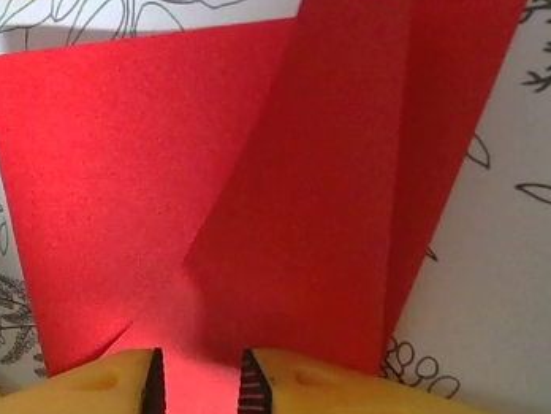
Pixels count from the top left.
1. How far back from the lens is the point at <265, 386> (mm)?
It's about 83 mm away.
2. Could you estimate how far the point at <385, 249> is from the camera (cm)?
Roughly 7.7 cm.
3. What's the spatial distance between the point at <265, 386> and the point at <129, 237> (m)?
Just about 0.032 m.
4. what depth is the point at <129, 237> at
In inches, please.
Close to 3.8 in.
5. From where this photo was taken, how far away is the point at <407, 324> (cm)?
I'd estimate 8.1 cm.
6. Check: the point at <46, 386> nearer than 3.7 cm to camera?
no
